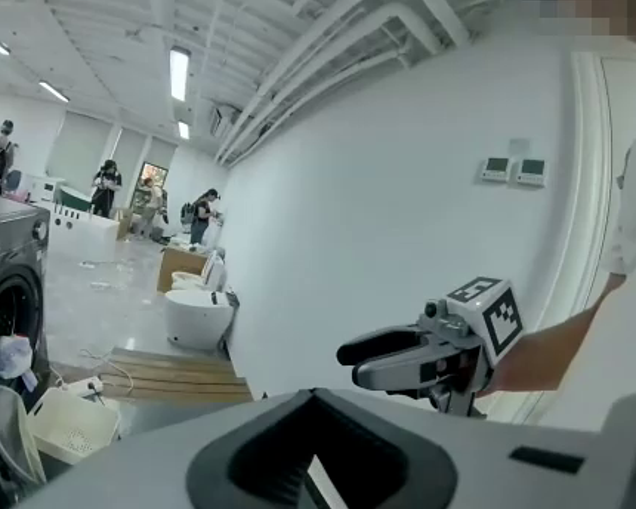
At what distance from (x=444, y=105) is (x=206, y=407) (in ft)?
6.550

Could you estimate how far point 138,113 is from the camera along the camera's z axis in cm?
350.2

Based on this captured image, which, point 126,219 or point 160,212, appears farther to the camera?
point 160,212

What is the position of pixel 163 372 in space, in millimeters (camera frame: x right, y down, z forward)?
(-1093, 812, 1245)

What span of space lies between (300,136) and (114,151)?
5104 mm

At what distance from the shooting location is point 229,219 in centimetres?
357.6

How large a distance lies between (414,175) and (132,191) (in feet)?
19.206

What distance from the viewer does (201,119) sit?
3.471 m

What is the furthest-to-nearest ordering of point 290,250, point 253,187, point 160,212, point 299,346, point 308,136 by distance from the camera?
1. point 160,212
2. point 253,187
3. point 308,136
4. point 290,250
5. point 299,346

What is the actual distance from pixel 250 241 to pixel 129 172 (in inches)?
175.62

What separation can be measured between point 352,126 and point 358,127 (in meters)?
0.078

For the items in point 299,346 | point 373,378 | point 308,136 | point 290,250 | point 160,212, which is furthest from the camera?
point 160,212

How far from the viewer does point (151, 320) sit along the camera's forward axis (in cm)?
192.2

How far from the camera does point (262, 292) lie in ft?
5.667

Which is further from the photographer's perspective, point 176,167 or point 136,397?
point 176,167

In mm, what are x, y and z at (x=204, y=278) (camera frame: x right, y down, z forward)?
(-1421, 289, 2603)

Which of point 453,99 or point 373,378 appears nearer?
point 373,378

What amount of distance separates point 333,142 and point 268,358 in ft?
5.087

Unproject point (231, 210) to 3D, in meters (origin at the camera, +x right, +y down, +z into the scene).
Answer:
(-1.440, -0.751, 3.592)

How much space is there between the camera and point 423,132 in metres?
0.880

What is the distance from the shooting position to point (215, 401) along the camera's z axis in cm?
117.9

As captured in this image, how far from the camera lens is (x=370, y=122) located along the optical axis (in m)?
1.222

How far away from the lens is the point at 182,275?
2509 mm
